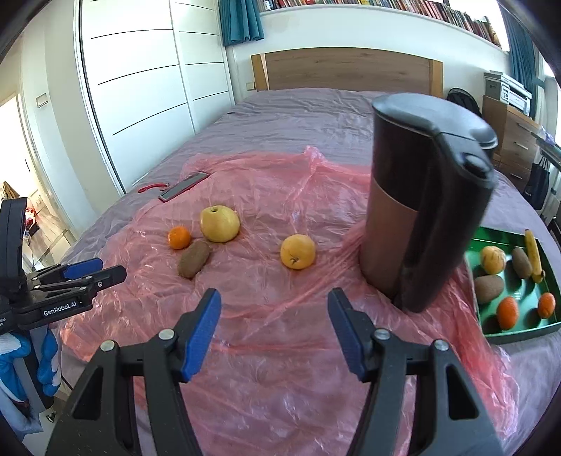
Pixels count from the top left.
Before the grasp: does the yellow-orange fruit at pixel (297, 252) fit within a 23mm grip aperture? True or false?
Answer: false
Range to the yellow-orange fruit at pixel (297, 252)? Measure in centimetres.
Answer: I'd estimate 30cm.
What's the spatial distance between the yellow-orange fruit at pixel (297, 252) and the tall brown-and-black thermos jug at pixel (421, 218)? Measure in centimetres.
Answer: My estimate is 18cm.
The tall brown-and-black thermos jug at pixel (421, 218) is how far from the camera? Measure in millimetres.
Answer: Around 153mm.
